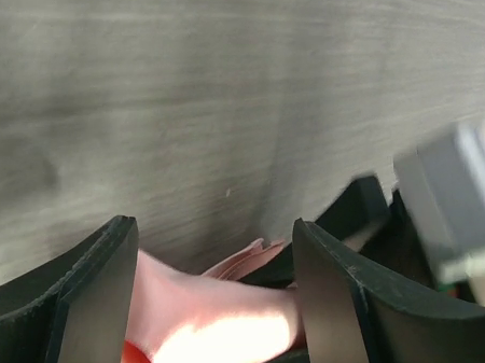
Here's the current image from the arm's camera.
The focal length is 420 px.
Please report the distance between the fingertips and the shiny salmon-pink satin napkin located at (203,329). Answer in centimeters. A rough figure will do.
The Euclidean distance from the gripper fingertips to the shiny salmon-pink satin napkin located at (203,329) is 5 cm.
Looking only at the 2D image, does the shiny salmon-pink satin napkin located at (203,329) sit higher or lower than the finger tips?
In the 2D image, the shiny salmon-pink satin napkin located at (203,329) appears lower than the finger tips.
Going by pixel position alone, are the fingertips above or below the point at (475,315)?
In the picture, the fingertips are above the point at (475,315).
